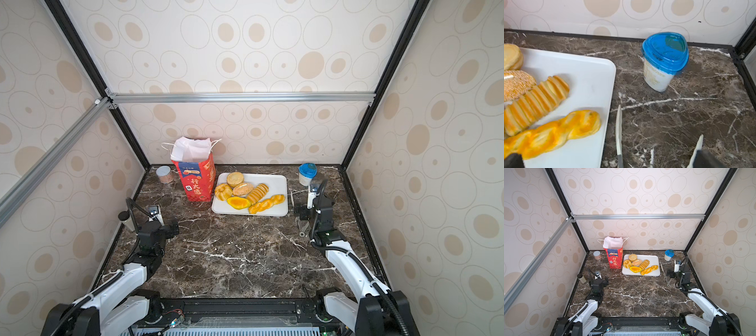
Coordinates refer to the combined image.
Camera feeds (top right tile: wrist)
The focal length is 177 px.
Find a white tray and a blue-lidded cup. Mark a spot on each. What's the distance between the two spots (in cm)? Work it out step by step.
White tray: at (589, 79), depth ~ 43.9 cm
Blue-lidded cup: at (664, 62), depth ~ 34.4 cm
Gap across the image ~ 16.1 cm
Depth gap = 43.9 - 34.4 = 9.5 cm
Straight-line distance = sqrt(gap across the image**2 + depth gap**2) = sqrt(16.1**2 + 9.5**2) = 18.7 cm
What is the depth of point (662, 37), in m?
0.370
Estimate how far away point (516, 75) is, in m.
0.384
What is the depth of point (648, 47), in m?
0.370
